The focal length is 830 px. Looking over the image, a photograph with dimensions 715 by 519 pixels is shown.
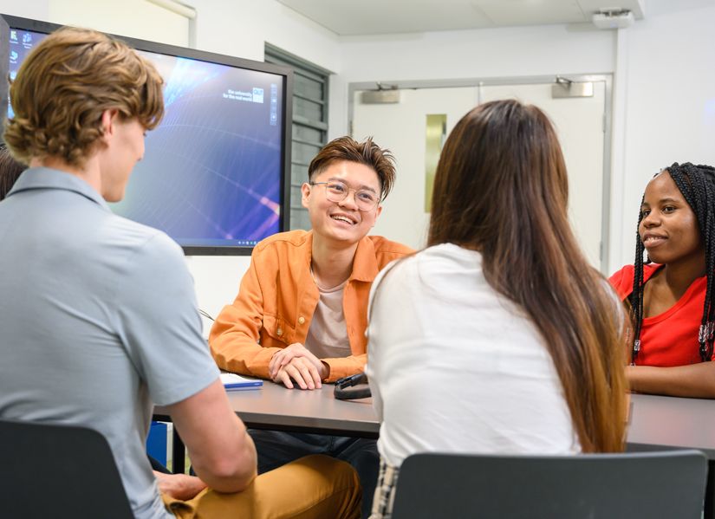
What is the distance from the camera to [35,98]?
47.0 inches

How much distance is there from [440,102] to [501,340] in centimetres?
517

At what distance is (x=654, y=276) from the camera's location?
240 cm

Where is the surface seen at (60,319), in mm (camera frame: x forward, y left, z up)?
(1121, 399, -80)

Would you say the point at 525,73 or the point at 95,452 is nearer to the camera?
the point at 95,452

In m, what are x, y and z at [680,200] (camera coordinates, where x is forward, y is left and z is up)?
(2.34, -0.90, 0.16)

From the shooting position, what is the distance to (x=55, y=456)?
3.64 feet

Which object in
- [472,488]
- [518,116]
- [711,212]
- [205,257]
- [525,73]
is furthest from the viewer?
[525,73]

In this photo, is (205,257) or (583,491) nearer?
(583,491)

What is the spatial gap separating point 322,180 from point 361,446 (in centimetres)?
82

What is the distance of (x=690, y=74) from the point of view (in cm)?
542

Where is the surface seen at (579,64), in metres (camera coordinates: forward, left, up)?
(5.77, -1.53, 1.35)

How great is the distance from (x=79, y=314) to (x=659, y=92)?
5.14m

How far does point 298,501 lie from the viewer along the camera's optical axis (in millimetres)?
1515

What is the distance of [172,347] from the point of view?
116cm

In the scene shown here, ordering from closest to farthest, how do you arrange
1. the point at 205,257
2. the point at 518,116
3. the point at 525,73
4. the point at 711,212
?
1. the point at 518,116
2. the point at 711,212
3. the point at 205,257
4. the point at 525,73

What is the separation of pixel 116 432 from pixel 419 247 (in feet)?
1.78

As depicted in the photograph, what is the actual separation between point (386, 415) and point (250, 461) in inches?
10.1

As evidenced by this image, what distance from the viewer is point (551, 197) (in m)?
1.26

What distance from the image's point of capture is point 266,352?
209 cm

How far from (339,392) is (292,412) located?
0.19m

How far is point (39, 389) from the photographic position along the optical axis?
3.76 feet

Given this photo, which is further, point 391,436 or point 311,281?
point 311,281
